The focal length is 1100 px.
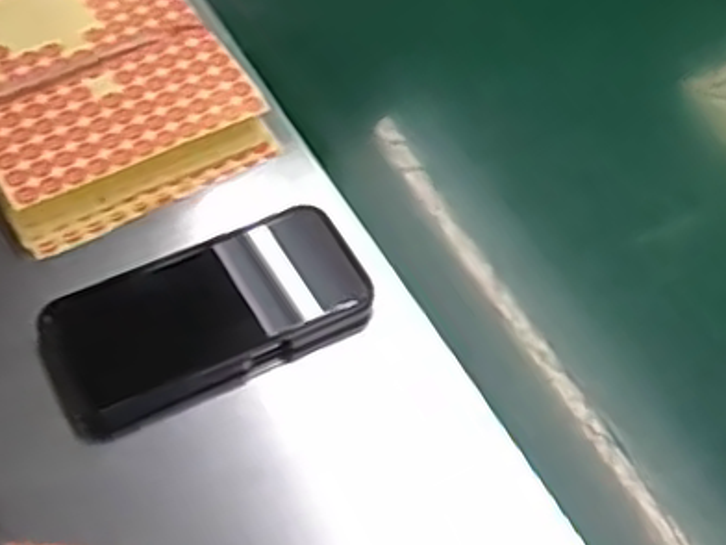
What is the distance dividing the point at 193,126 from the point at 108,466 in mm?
217

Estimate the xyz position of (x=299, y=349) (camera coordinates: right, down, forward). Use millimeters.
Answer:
(-34, 41, 580)

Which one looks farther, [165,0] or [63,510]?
[165,0]

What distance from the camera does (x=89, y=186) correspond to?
0.621 meters

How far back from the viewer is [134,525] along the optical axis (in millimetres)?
523

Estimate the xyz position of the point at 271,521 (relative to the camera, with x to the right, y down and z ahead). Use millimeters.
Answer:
(-45, 122, 538)

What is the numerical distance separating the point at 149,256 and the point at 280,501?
162 millimetres

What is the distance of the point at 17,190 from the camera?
24.00 inches

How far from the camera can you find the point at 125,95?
65.1 centimetres

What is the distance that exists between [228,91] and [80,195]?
0.109 m

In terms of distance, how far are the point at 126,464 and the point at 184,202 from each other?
0.563 feet

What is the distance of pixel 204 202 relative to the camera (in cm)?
63.0

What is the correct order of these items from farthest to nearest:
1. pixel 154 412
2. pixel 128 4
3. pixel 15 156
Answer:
pixel 128 4 > pixel 15 156 > pixel 154 412

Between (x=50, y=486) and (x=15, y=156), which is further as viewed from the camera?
(x=15, y=156)

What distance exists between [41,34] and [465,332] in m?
0.312

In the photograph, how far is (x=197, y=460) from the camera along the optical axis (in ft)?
1.734

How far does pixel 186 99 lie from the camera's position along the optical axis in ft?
2.151

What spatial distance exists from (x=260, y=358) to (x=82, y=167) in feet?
0.512

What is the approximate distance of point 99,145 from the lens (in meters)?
0.632

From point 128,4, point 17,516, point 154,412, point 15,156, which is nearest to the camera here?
point 17,516

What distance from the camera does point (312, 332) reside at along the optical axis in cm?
58.0

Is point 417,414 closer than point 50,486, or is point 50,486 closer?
point 50,486

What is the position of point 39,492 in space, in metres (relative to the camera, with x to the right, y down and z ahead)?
(-0.148, 0.101, 0.506)
